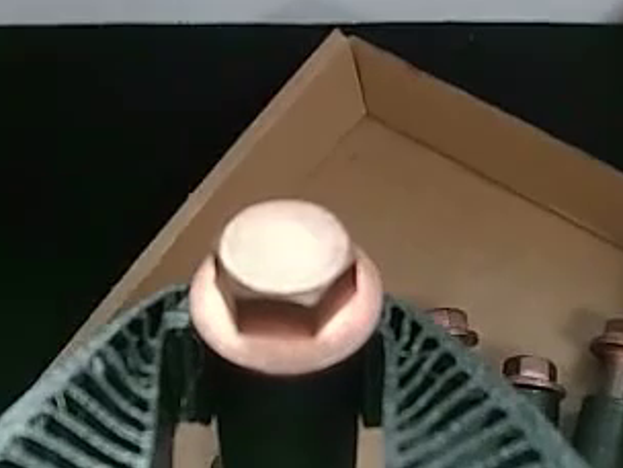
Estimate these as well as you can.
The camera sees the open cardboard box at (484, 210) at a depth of thirty-two centimetres.
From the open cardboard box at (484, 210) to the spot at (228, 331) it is twenty-two centimetres.
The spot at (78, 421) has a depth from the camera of ten centimetres.
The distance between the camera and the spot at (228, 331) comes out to twelve centimetres.
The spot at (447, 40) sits thirty-six centimetres from the camera.
